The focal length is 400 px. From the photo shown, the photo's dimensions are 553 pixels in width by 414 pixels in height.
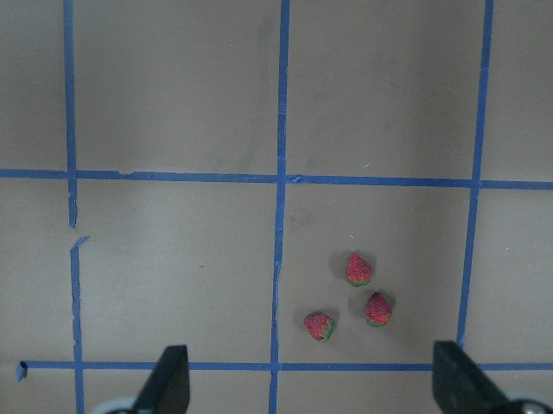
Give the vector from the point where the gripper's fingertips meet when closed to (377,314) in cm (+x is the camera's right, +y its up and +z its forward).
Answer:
(10.5, -6.7, 31.1)

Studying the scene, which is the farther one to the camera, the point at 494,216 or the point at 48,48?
the point at 494,216

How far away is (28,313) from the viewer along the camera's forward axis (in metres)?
0.479

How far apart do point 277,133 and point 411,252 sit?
21.8 centimetres

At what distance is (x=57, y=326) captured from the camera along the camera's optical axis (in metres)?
0.482

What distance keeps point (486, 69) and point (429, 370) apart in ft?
1.234

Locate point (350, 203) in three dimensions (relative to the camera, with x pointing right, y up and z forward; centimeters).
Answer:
(8.7, 0.5, 48.2)

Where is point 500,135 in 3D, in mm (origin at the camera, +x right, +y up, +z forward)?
(266, 87, 478)

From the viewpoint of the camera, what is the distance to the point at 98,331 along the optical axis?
0.485 meters

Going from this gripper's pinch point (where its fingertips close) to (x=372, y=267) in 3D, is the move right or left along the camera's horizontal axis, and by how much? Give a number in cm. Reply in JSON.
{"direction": "right", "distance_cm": 10.5}

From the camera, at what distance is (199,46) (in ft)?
1.484

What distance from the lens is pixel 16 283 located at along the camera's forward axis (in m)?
0.474

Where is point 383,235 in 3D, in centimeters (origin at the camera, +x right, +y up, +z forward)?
(12.8, -3.3, 48.8)

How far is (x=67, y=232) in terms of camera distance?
18.51 inches

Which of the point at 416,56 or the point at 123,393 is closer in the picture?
the point at 416,56

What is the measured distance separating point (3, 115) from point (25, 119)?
0.080 ft

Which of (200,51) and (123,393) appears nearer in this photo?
(200,51)

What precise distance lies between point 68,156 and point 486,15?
50.7 centimetres

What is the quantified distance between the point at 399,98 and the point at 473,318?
0.951ft

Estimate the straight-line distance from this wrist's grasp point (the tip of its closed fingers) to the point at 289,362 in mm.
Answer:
368

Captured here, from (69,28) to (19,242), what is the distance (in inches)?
9.93

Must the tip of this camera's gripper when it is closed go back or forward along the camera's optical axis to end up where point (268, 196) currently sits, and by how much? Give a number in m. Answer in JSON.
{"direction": "forward", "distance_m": 0.316}

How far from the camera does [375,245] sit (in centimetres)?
49.0

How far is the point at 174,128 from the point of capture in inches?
18.19

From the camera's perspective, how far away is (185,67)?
0.455 m
